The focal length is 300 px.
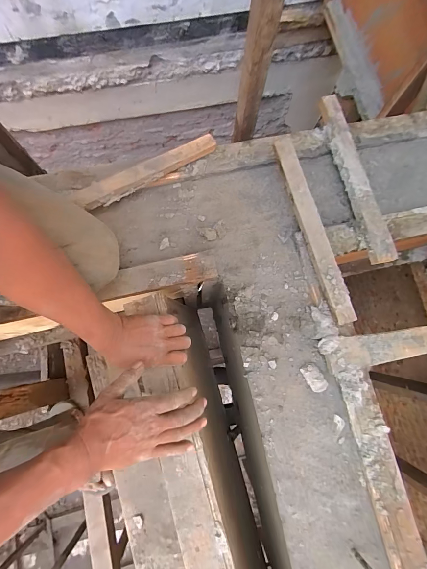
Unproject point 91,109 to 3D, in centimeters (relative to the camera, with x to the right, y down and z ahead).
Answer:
(-61.0, -87.4, 150.1)

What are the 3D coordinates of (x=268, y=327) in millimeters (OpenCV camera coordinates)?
(96, 75, 526)

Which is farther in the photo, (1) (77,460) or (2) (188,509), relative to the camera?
(2) (188,509)

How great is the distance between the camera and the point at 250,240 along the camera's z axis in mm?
562

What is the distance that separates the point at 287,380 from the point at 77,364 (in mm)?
641

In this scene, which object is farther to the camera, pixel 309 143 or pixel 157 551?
pixel 157 551

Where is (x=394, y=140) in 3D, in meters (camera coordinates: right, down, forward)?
(0.363, -0.289, 0.603)

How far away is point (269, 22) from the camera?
0.568 m

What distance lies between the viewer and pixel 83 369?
869 mm

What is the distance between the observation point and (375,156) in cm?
60.4

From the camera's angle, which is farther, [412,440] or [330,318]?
[412,440]

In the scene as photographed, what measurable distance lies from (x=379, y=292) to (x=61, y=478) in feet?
5.569

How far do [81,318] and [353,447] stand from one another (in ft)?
1.541

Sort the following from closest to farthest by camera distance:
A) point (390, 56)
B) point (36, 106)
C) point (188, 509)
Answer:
point (188, 509)
point (390, 56)
point (36, 106)

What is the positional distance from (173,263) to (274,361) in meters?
0.243

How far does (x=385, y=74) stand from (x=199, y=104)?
0.892m

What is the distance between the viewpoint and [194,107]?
1.574m

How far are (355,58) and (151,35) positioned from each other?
783 mm

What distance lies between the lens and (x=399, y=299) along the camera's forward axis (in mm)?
1504

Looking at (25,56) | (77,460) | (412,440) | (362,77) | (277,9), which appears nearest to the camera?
(77,460)

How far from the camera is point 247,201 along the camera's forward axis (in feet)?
1.912

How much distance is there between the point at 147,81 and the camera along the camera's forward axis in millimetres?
1380

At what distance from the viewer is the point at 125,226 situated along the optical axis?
21.69 inches
